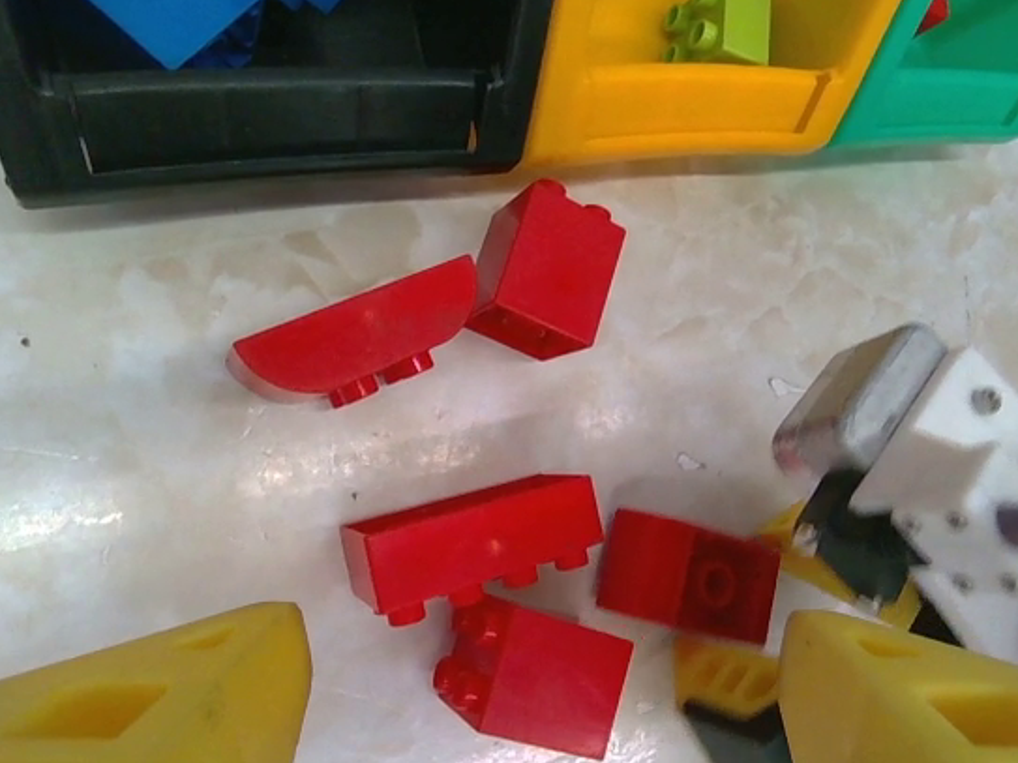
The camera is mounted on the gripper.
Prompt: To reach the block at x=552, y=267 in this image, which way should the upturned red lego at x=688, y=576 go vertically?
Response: up

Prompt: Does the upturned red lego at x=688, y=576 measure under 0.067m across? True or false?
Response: True

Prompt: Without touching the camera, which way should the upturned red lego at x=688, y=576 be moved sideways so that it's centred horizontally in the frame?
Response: left

